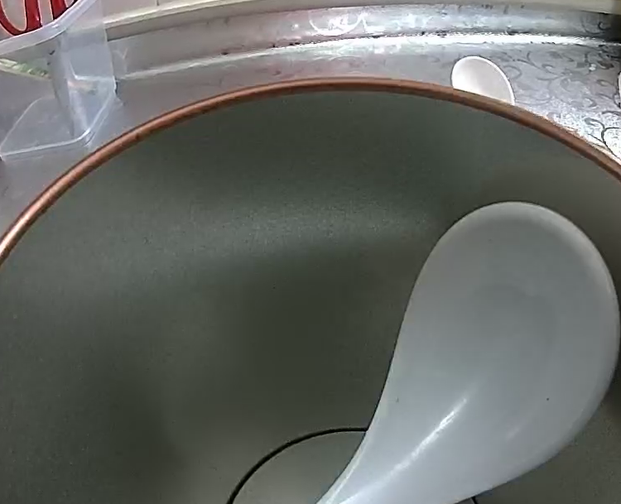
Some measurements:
In camera coordinates, the point at (68, 97) has a depth of 294 millimetres.
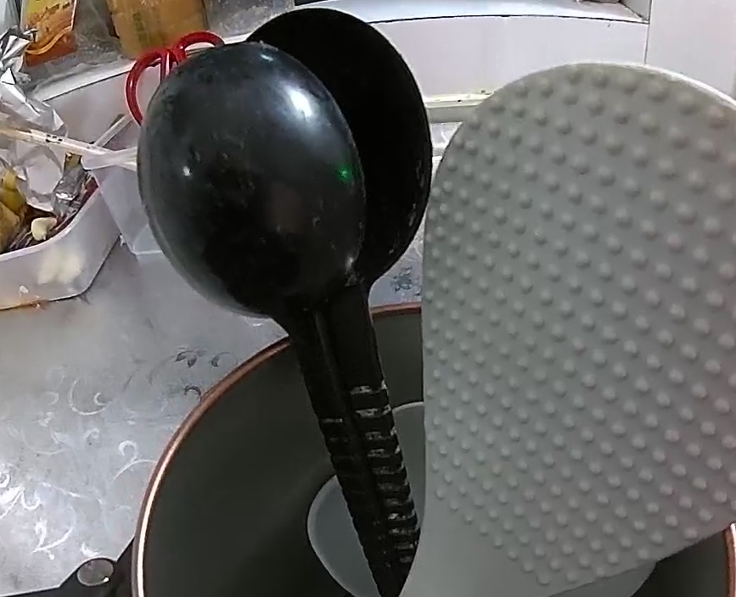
In camera coordinates, the point at (68, 63) has a depth of 386 millimetres.
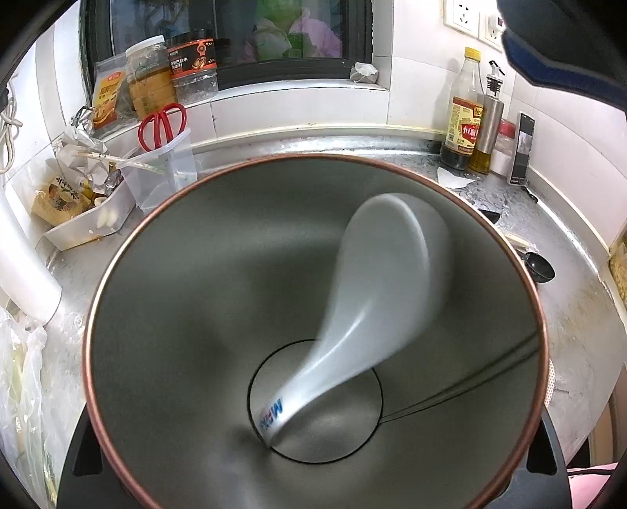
In camera coordinates, the point at (171, 176) has a depth of 265 millimetres.
